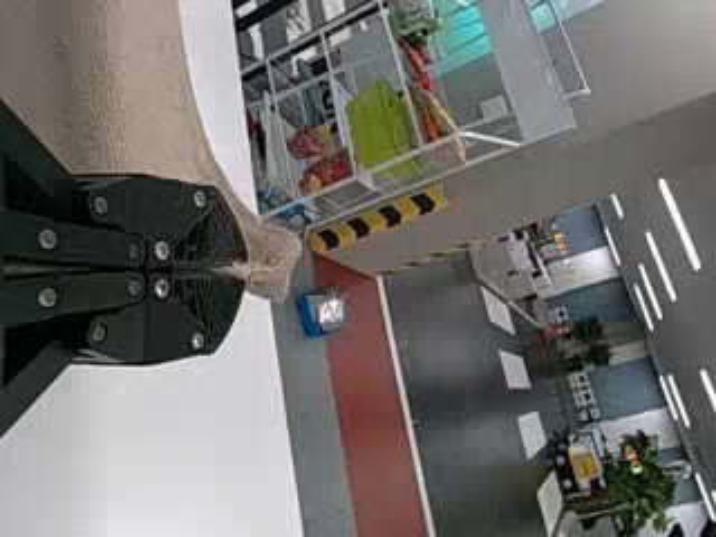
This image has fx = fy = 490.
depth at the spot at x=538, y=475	6.235 metres
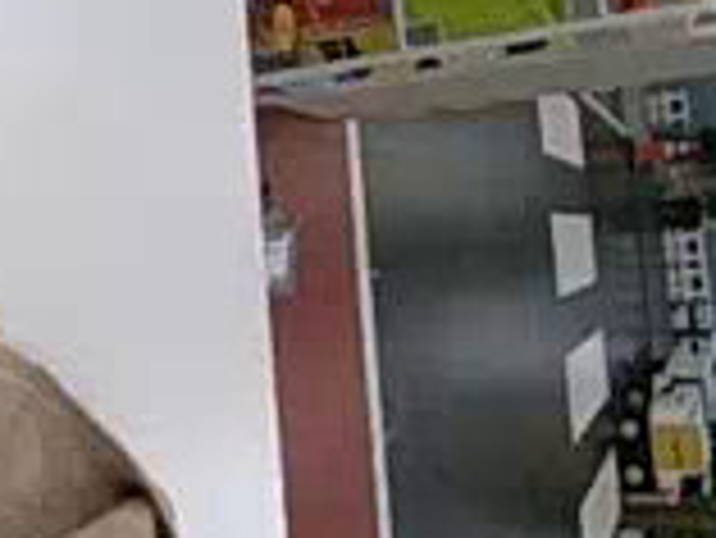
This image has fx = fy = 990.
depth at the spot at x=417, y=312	3.711 metres
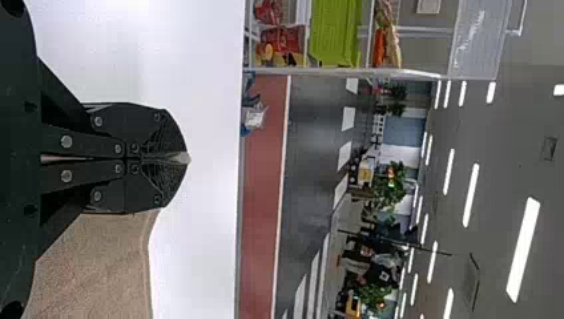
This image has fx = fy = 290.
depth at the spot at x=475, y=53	1.272 metres
